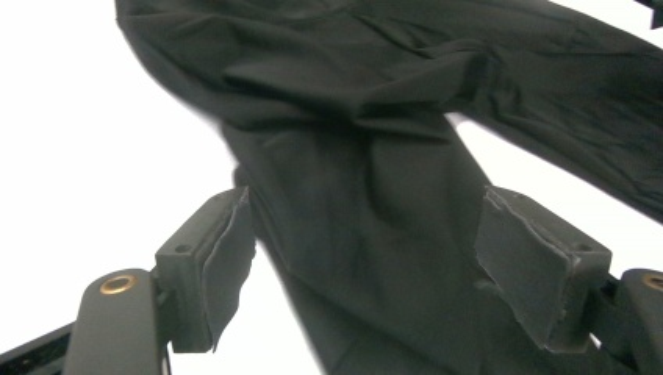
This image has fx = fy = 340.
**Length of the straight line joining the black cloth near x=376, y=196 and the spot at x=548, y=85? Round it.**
~19 cm

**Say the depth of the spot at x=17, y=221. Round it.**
~15 cm

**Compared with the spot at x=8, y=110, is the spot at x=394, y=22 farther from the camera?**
Yes

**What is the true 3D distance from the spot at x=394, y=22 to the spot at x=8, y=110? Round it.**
~26 cm

